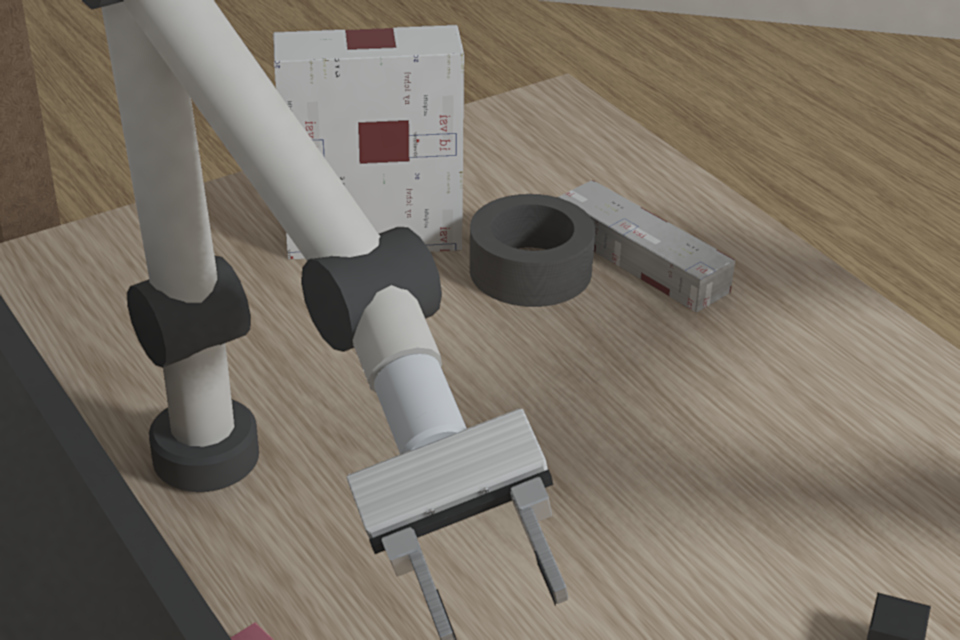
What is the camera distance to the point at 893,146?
126.10 inches

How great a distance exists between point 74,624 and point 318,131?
49.3cm

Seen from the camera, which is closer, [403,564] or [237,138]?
[403,564]

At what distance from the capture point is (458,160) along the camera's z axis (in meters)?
1.418

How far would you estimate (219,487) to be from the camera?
1.205 metres

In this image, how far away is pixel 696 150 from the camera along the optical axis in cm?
317.9

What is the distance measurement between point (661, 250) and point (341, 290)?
503mm

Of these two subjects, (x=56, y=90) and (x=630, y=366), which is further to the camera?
(x=56, y=90)

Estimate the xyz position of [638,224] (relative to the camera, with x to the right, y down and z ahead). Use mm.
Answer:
(145, -88, 1449)

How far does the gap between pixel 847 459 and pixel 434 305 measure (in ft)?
1.347

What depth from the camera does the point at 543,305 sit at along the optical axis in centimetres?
140.7

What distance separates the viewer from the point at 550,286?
139.6 centimetres

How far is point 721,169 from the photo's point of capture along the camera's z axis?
3.122 m

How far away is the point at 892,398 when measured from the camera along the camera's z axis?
1312mm

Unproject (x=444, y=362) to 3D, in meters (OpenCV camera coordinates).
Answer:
(-0.030, 0.036, 1.342)

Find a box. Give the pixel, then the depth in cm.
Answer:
(654, 248), 141.8 cm

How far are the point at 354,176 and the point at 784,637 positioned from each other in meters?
0.571

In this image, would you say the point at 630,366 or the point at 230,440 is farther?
the point at 630,366
